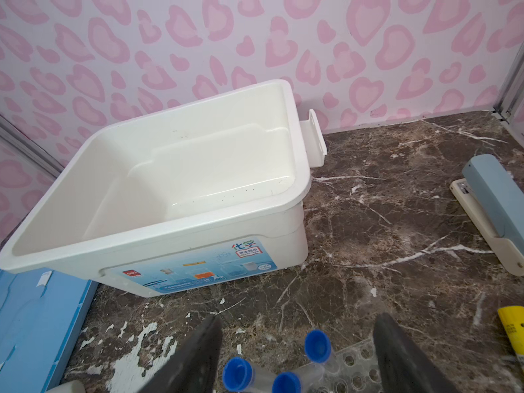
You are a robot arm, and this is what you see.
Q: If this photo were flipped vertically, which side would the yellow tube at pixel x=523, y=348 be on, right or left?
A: Right
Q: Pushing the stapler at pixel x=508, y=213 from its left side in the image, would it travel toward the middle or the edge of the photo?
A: The edge
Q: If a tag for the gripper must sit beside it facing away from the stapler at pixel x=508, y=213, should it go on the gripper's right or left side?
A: Left
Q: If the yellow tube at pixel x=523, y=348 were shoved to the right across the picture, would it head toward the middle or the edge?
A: The edge
